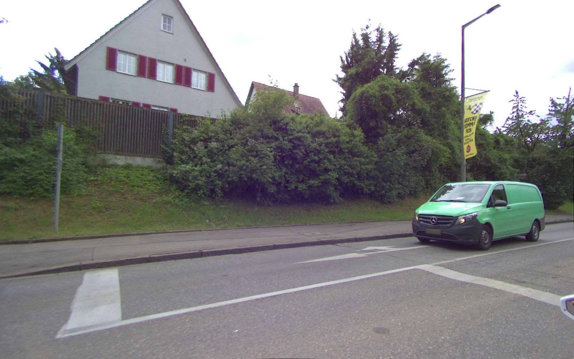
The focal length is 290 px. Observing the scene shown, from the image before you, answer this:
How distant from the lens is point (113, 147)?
458 inches

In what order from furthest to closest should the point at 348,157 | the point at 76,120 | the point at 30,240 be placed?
the point at 348,157 > the point at 76,120 > the point at 30,240

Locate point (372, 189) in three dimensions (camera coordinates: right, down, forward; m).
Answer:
(4.62, 0.39, 16.22)

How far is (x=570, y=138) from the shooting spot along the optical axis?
24.5 m

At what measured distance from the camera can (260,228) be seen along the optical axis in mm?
9493

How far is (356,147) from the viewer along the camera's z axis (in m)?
14.1

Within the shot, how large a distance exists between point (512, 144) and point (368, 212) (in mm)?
23160

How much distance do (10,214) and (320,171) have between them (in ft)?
32.8

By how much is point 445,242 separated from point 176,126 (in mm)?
11045

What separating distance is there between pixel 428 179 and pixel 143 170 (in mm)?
16996

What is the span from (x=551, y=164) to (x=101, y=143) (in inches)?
1306

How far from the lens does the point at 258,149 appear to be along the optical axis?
11.4 meters

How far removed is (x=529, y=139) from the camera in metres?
28.8

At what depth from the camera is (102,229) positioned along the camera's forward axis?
26.2ft

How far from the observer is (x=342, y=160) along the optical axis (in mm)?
13130

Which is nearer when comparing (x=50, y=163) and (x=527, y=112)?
(x=50, y=163)

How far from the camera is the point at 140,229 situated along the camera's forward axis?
27.2ft

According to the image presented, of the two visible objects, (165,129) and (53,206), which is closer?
(53,206)

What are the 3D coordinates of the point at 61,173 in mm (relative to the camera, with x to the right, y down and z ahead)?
(-7077, -244, 9159)

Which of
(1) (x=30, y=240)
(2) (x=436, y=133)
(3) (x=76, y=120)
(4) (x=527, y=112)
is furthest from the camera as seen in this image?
(4) (x=527, y=112)

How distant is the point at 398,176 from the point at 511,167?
1292cm

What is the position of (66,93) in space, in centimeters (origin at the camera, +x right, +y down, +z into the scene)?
(-819, -313, 1083)

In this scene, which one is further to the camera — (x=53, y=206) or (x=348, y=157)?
(x=348, y=157)
